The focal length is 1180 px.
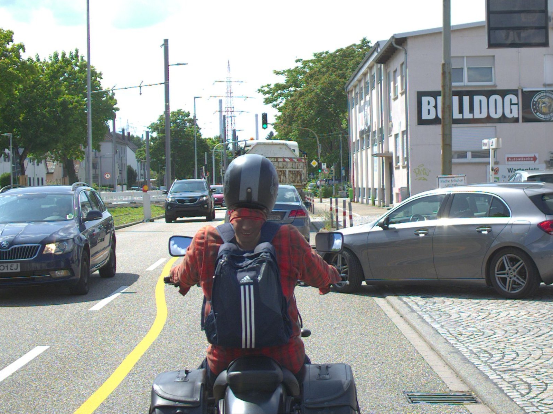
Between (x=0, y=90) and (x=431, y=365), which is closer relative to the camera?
(x=431, y=365)

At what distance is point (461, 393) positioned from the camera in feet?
28.8

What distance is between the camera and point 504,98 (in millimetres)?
49412

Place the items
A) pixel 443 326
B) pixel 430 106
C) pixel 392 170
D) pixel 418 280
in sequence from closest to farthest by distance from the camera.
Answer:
1. pixel 443 326
2. pixel 418 280
3. pixel 430 106
4. pixel 392 170

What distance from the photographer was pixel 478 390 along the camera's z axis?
886 centimetres

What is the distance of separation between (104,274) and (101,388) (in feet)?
25.8

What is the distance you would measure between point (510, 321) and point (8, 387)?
18.6 feet

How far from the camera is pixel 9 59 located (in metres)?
58.4

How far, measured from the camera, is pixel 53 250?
623 inches

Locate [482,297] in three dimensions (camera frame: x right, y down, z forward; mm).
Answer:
(2619, 1141, 15033)

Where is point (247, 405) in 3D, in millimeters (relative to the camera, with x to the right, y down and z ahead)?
(-115, 778, 4678)

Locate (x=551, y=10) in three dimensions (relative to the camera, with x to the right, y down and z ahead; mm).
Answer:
(5891, -4187, 25296)

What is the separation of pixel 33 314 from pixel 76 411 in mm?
6096

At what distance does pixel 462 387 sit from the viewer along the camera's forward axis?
9025 mm

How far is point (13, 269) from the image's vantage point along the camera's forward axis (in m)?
15.7

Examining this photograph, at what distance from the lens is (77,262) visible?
1586 centimetres

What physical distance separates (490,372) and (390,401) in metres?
1.38

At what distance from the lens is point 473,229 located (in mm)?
14752

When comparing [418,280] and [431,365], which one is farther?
[418,280]

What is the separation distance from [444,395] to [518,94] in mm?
42046

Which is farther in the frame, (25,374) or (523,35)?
(523,35)

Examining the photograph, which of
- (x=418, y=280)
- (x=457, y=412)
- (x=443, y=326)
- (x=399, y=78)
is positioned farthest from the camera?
(x=399, y=78)

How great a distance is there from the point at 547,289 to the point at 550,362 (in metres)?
4.49
